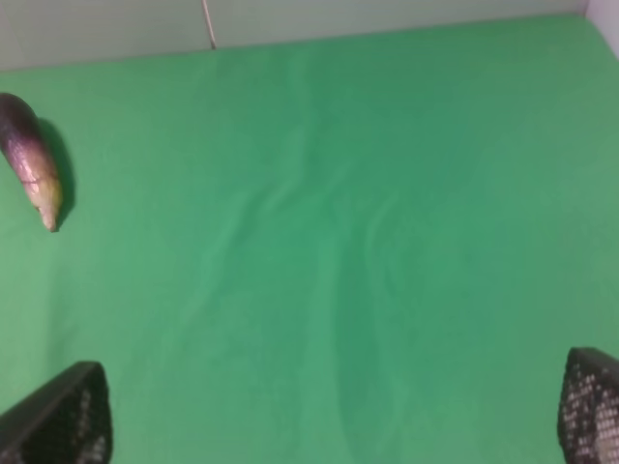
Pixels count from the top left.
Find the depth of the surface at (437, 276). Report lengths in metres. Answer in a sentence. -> The camera is 0.422 metres from the surface at (437, 276).
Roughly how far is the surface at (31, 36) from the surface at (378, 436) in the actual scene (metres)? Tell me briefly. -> Best guess: 0.535 metres.
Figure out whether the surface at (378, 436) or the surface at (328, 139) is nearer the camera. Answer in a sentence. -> The closer one is the surface at (378, 436).
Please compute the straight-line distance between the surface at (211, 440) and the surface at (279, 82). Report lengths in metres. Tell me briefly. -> Around 0.371 metres, point to point.
